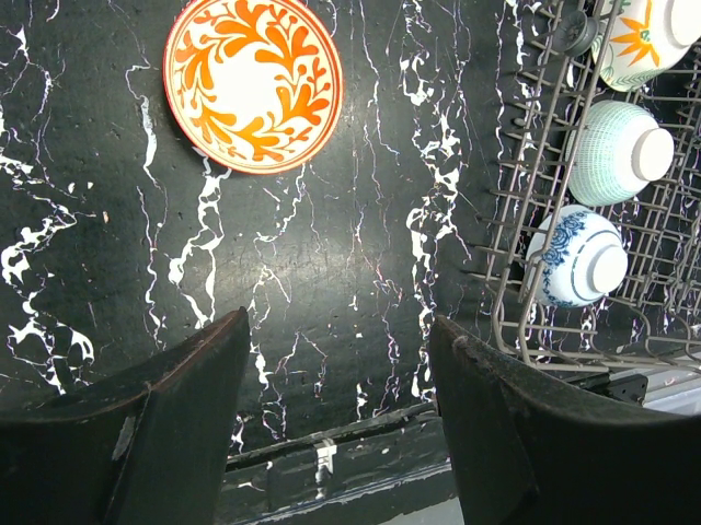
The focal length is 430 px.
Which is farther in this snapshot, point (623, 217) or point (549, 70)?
point (623, 217)

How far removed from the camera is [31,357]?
313 millimetres

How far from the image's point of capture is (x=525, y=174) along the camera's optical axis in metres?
0.445

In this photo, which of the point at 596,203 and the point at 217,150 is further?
the point at 596,203

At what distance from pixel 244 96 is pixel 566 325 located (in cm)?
45.4

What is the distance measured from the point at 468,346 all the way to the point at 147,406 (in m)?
0.075

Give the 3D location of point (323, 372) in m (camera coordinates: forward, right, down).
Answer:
(0.411, -0.018, 0.102)

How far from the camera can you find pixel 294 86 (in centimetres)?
31.7

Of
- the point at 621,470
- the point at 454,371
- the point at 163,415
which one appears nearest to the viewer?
the point at 621,470

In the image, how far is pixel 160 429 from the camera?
0.255 ft

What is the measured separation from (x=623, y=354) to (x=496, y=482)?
0.621 metres

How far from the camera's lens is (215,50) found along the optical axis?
291 millimetres

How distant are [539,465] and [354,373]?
1.206 feet

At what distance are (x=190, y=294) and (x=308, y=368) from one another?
13.0 cm

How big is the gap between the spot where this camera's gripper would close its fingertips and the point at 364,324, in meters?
0.269

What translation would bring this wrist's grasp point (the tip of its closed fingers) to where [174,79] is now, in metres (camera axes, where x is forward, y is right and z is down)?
(0.113, -0.102, -0.134)

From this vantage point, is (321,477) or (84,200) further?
(321,477)

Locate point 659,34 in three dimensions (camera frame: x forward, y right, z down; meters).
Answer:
(0.389, 0.291, -0.212)

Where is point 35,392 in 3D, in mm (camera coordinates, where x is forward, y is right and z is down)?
(320, -232, 96)

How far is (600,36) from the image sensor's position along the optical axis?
40.6cm

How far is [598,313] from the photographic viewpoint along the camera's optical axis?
1.781 feet

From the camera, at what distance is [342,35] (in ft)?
1.119

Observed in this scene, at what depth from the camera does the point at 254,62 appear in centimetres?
30.7

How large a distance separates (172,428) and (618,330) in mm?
632

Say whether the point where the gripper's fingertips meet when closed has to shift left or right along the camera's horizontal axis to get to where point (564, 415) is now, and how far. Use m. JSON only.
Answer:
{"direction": "right", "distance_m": 0.034}

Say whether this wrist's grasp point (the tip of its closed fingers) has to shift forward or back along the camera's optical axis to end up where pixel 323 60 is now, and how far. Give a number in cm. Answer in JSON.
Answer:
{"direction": "forward", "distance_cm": 14.4}

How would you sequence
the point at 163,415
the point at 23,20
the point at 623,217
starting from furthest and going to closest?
the point at 623,217 → the point at 23,20 → the point at 163,415
